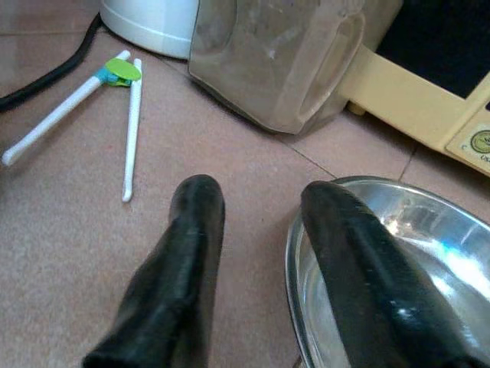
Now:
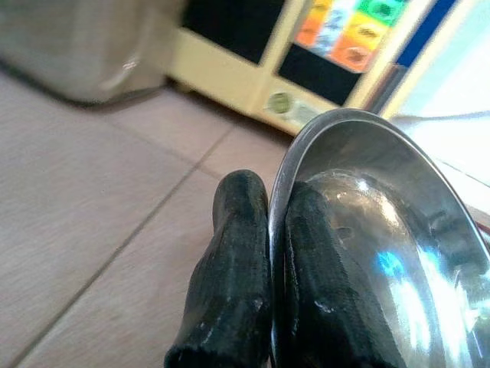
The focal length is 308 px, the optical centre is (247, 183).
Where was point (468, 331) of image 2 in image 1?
out of view
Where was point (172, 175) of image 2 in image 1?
hidden
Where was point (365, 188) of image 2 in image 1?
out of view
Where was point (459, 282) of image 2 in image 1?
out of view
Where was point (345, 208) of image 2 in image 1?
out of view
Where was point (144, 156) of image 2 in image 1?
hidden
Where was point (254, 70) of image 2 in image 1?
[459, 102]
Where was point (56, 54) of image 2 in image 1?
[266, 89]
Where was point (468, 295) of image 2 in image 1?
out of view
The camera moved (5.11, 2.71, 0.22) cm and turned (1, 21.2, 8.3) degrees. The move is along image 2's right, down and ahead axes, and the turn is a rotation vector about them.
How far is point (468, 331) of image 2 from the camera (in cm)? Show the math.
In image 1: out of view, so can't triangulate
Estimated depth ≈ 17.2 cm
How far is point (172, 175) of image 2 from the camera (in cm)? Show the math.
In image 1: hidden, so can't triangulate
Estimated depth ≈ 20.9 cm
